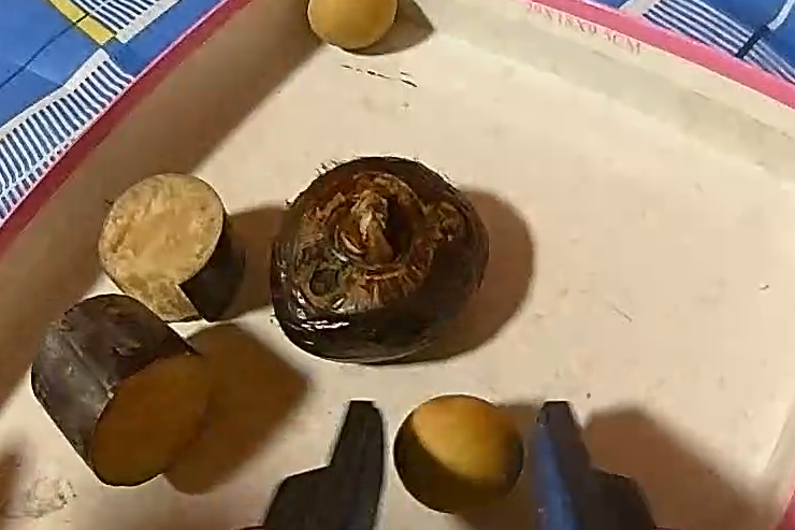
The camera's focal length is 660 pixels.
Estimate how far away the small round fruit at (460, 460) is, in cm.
12.6
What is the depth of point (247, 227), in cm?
17.4
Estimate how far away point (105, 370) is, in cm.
11.6
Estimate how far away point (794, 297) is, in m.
0.147
